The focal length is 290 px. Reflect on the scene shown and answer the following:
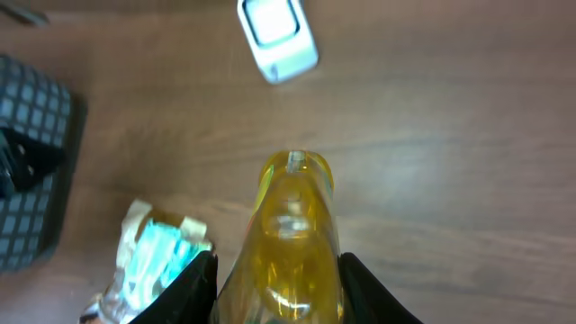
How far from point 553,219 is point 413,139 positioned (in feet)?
0.610

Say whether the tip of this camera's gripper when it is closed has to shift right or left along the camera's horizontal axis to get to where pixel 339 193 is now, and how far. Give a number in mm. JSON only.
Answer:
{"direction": "right", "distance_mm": 79}

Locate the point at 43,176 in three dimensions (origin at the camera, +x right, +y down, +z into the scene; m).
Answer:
(-0.418, 0.028, 0.499)

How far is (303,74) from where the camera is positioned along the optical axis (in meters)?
0.479

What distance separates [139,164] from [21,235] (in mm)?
218

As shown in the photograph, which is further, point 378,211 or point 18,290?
point 18,290

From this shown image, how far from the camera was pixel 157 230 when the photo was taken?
0.462 meters

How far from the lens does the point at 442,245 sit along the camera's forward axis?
14.83 inches

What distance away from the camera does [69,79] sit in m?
0.638

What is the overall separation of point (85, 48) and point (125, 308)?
0.554 meters

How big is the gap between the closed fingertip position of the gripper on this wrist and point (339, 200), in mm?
340

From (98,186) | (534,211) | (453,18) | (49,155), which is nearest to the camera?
(534,211)

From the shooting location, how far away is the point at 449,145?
1.302ft

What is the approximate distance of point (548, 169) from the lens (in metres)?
0.360

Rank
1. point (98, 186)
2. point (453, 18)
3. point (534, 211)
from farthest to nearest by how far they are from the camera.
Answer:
1. point (98, 186)
2. point (453, 18)
3. point (534, 211)

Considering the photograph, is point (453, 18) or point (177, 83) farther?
point (177, 83)

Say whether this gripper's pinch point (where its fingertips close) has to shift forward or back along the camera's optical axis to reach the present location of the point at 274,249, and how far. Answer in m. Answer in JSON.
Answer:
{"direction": "back", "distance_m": 0.018}

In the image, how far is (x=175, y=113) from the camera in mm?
536

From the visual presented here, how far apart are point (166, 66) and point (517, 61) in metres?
0.577

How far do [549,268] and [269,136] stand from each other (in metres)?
0.399

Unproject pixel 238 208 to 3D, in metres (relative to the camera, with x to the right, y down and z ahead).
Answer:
(-0.074, 0.076, 0.466)

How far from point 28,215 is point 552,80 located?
82.1 cm

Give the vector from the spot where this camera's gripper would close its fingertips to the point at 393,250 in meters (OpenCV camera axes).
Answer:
(0.146, 0.086, 0.297)

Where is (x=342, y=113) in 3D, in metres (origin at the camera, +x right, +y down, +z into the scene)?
(0.088, -0.072, 0.448)

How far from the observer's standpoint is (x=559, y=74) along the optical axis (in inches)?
14.81

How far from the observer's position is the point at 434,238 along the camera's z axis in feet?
1.250

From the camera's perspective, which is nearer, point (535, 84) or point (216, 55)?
point (535, 84)
